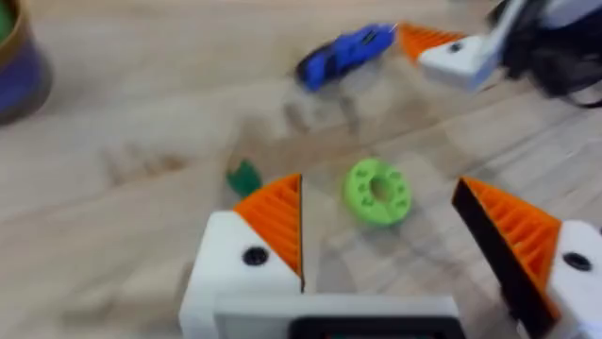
Prompt: If you measured straight from the spot at pixel [370, 73] to the small dark green vegetable near [242, 177] with a ruler, what would you get, in centimetres? No need to be exact.
Response: Estimated: 31cm.

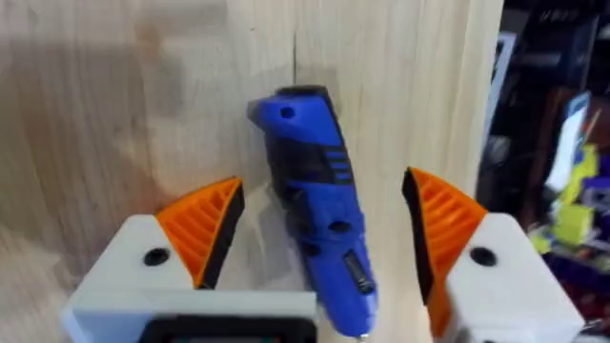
Prompt: If you measured straight from the spot at pixel [123, 273] to the table near [114, 105] with a ruler, what would you get, in centimetres? No need to be exact.
Response: Estimated: 7cm.

